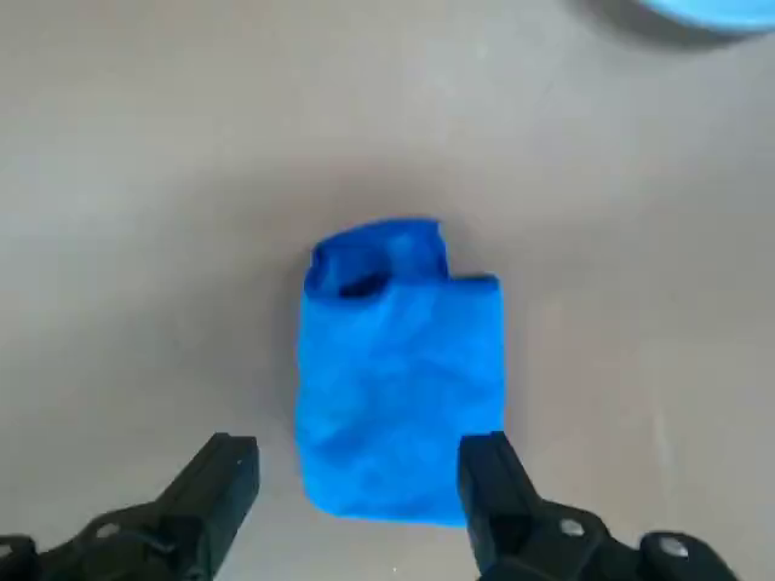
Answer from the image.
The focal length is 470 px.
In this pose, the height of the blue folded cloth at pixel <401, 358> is 1.6in.
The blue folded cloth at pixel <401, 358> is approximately 4.0in in width.
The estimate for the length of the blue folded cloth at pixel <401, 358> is 6.6in.
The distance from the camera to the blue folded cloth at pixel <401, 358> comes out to 9.1in.
